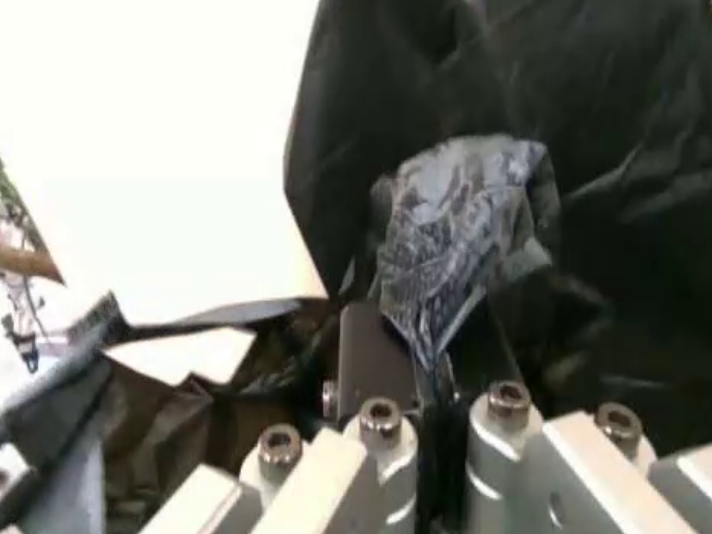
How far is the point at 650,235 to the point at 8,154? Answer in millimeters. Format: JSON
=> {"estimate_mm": 700}
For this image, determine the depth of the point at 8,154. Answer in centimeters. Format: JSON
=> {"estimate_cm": 61.8}
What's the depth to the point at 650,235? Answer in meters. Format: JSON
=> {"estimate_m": 0.285}
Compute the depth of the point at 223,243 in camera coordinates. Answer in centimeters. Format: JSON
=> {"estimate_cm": 51.9}
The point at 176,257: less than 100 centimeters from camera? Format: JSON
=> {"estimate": true}
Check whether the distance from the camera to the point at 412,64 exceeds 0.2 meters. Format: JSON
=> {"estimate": true}
